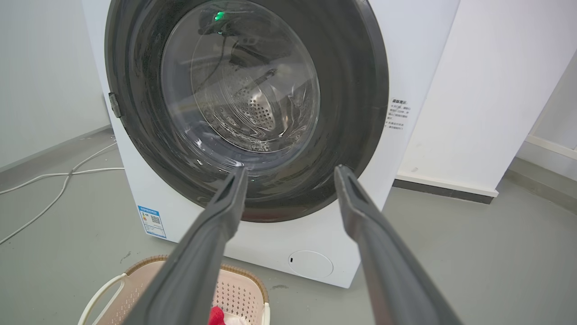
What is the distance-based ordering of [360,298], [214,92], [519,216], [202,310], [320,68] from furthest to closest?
[519,216], [360,298], [214,92], [320,68], [202,310]

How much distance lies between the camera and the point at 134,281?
0.449m

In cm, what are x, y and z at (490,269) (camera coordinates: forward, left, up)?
(68.7, -66.3, -35.4)

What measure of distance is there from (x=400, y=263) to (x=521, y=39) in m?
1.097

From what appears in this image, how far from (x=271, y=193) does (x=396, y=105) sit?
27.4cm

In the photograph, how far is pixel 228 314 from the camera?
0.515 meters

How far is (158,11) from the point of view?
343mm

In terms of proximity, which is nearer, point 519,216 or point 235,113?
point 235,113

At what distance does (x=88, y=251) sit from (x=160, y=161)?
0.451 m

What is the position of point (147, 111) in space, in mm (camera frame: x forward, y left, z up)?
(429, 273, 96)

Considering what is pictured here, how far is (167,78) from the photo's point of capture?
1.356ft

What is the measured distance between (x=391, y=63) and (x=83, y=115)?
1425 mm

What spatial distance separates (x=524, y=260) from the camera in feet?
2.369

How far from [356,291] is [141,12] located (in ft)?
2.546

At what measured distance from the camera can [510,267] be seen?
696 millimetres

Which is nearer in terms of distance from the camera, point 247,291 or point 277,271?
point 247,291

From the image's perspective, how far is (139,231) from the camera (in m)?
0.720

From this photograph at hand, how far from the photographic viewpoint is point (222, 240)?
0.265 feet

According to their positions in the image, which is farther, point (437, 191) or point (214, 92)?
point (437, 191)

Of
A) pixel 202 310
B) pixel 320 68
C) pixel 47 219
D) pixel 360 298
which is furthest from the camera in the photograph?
pixel 47 219

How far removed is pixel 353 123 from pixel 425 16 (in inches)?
6.49

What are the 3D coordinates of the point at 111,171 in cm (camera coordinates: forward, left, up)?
(100.5, 81.4, -5.0)

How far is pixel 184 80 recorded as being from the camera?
1.402 ft
